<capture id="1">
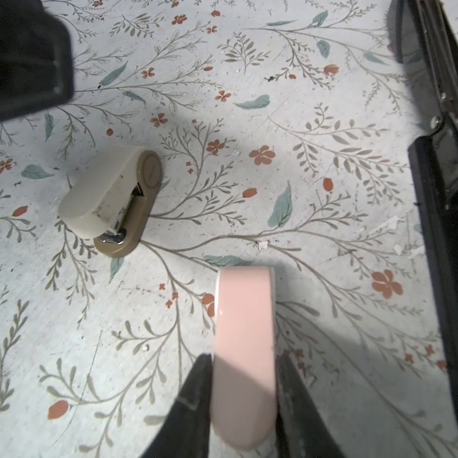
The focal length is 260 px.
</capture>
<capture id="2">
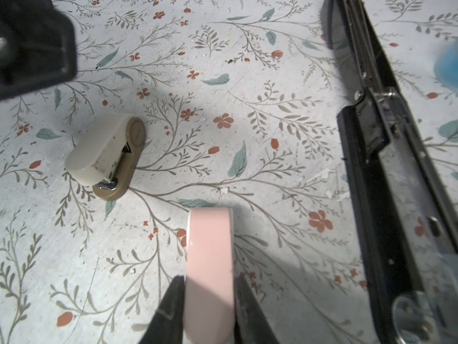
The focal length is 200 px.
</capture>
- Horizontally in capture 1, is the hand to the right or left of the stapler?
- right
